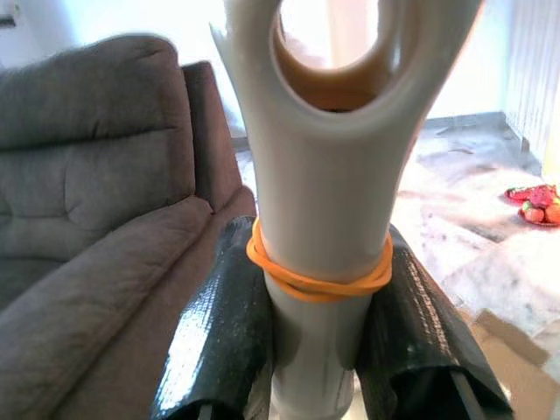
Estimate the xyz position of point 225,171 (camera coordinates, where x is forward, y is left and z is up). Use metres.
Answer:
(0.947, 0.153, 0.100)

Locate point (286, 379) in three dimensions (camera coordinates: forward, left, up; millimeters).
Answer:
(77, -1, -37)

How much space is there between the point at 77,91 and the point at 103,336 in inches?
22.29

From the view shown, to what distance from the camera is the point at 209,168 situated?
902 millimetres

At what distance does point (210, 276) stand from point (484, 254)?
135.8cm

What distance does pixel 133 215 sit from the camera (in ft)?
2.69

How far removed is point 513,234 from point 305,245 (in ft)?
4.85

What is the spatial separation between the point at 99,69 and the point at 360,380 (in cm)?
90.7

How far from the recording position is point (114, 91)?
0.79m

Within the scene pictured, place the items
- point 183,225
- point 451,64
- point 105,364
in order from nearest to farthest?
1. point 451,64
2. point 105,364
3. point 183,225

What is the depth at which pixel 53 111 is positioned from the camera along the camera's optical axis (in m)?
0.83

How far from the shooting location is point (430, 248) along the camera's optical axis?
130.1cm

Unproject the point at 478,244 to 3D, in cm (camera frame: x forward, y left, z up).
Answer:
(127.1, -69.9, -12.9)

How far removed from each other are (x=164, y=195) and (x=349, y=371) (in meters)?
0.80

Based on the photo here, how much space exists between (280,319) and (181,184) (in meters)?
0.81

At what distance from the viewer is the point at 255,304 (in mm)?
60

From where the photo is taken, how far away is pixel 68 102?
81.6 cm

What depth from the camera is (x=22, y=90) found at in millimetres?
851

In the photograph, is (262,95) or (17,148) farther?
(17,148)

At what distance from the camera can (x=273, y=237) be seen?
0.06 meters

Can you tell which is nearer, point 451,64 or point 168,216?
point 451,64

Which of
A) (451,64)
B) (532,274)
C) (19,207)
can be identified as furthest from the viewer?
(532,274)

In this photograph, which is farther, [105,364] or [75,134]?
[75,134]
